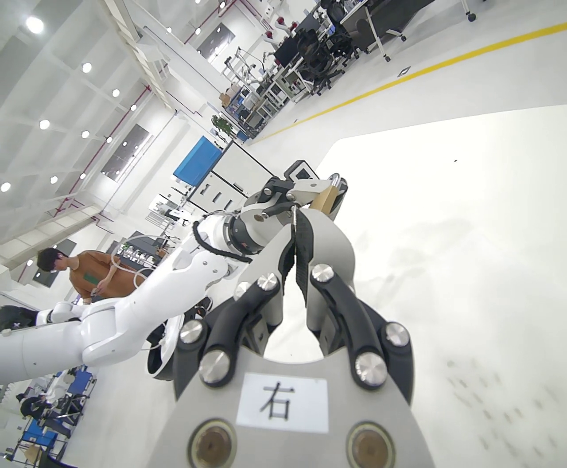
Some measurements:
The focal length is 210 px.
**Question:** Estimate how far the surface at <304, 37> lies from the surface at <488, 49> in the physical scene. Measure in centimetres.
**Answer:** They're about 334.5 centimetres apart.

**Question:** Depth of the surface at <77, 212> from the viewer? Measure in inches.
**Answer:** It's 189.1 inches away.

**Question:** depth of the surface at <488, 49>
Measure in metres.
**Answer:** 1.422 metres or so.

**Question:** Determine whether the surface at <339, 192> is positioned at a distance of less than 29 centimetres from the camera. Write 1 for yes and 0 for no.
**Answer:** 1

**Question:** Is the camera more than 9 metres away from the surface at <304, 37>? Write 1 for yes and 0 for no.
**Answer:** 0

